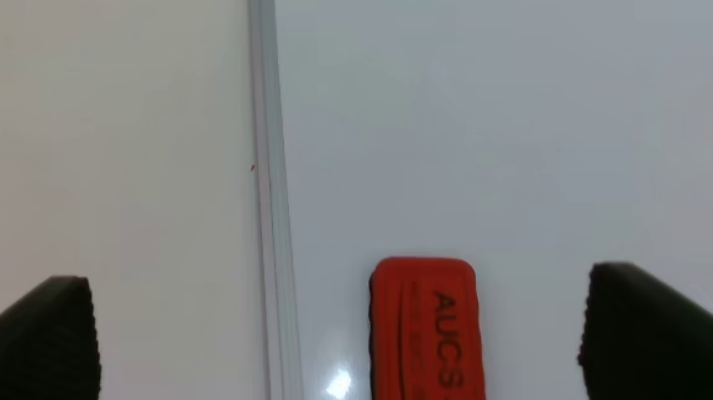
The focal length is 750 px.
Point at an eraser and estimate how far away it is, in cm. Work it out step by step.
Pixel: (428, 327)
Edge pixels: (371, 328), (478, 328)
Size in pixels = 478 - 371 = 107 px
Physical size ≈ 4.9 cm
Distance = focal length · physical size / size in pixels = 750 · 4.9 / 107 = 34.3 cm
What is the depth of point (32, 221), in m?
0.377
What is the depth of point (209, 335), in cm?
36.0
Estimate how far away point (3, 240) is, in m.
0.371
